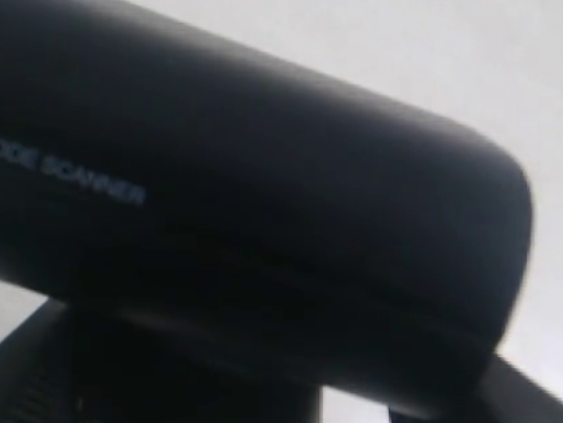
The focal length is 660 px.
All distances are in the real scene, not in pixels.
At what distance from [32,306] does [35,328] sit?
0.12 meters

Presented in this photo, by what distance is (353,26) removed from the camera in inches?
10.39

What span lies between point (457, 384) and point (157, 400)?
4.1 cm

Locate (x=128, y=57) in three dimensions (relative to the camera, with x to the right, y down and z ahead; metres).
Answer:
(-0.018, -0.018, 0.074)

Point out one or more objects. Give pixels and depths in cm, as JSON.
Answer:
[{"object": "scanner", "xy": [160, 168], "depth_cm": 7.2}]

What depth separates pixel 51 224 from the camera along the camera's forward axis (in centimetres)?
7.2

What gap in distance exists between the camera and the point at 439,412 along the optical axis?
0.09 metres

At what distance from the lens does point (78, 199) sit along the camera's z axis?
0.07 metres

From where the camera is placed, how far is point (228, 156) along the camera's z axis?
0.07 metres

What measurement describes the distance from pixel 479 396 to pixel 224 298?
0.04 metres

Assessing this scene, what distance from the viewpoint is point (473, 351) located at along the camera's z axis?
8.2 centimetres

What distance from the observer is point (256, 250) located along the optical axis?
0.246ft

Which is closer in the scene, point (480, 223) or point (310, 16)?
point (480, 223)

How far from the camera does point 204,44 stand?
0.266ft

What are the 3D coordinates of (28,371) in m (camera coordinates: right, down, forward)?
(-0.033, 0.021, 0.088)

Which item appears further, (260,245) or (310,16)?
(310,16)
